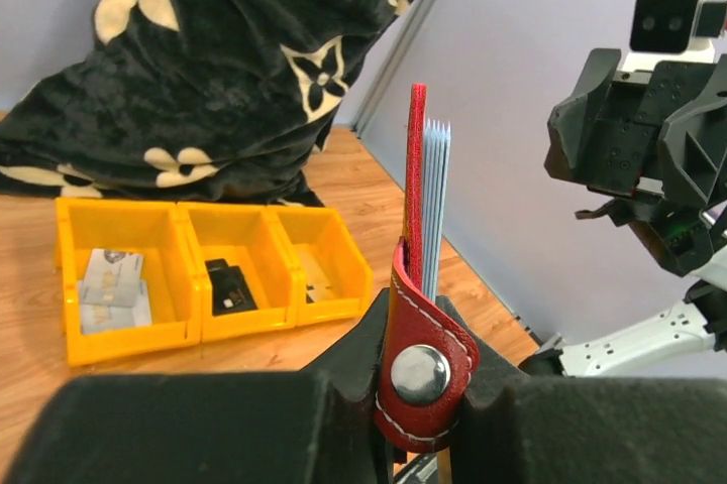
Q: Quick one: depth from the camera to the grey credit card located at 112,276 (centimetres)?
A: 51.4 cm or so.
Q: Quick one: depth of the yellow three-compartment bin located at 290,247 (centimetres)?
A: 59.9 cm or so.
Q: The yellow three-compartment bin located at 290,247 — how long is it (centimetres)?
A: About 36.0 cm.
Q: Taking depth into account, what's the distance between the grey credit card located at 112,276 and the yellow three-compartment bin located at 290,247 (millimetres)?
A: It's about 209 mm.
